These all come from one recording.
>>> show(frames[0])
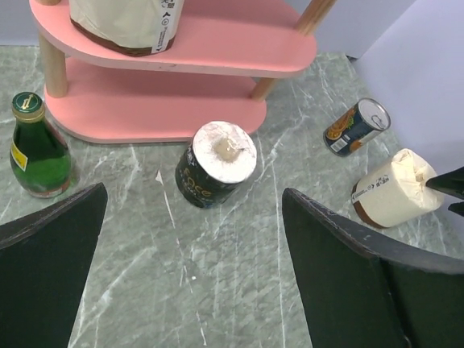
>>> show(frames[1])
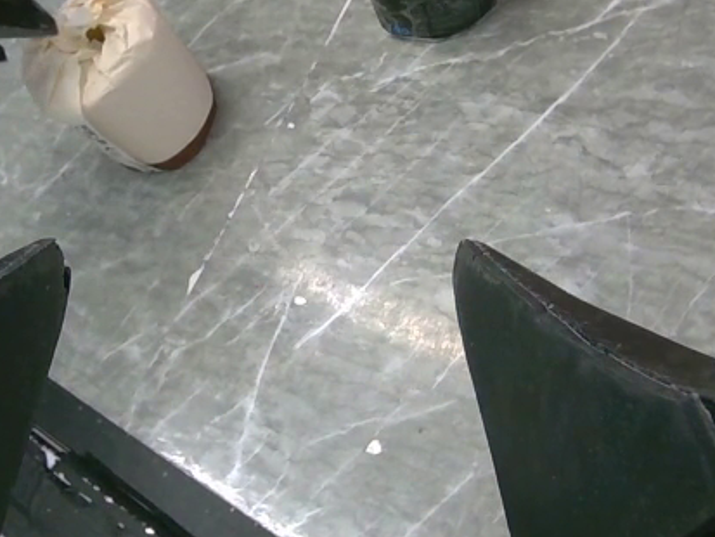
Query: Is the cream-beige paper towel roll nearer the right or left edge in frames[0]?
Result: Right.
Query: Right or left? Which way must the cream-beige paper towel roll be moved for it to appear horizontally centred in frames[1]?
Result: Right.
